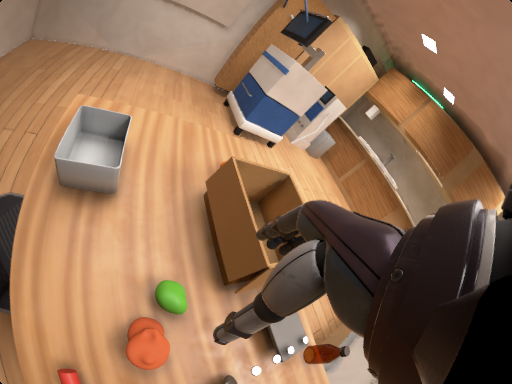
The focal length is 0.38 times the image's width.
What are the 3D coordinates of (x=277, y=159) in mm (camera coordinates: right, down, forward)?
(301, -455, 2649)

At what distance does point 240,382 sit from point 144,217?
0.369 meters

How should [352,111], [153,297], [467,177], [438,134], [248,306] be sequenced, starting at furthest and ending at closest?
1. [352,111]
2. [438,134]
3. [467,177]
4. [153,297]
5. [248,306]

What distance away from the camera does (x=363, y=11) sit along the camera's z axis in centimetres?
200.3

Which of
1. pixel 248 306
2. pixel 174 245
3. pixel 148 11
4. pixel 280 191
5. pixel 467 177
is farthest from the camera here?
pixel 467 177

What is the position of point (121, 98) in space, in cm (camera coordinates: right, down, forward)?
(-131.9, -91.7, 140.3)

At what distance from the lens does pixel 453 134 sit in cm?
197.5

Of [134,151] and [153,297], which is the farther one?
[134,151]

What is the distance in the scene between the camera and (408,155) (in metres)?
3.192

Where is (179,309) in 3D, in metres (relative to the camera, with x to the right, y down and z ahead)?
(-0.115, 0.176, 0.235)

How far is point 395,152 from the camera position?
3432 millimetres

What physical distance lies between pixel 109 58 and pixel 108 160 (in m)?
2.673

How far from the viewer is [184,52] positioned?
2.218 metres

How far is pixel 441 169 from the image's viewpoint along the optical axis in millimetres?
2184

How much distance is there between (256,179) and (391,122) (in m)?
4.285

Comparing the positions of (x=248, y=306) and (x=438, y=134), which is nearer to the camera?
(x=248, y=306)

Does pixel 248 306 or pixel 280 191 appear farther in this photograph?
pixel 280 191

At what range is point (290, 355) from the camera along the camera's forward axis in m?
0.279

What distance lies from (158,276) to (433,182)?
4.519 metres

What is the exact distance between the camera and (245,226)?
312 millimetres

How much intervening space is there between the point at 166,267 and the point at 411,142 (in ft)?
13.417

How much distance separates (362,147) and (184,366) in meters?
4.150

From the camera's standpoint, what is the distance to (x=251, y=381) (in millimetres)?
240
